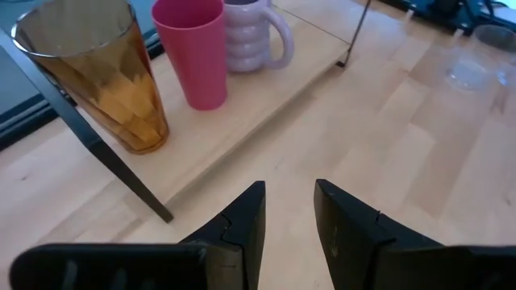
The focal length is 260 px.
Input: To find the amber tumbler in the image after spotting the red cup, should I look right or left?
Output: left
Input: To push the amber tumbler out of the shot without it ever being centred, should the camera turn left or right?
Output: right
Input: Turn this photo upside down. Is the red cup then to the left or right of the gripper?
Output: right
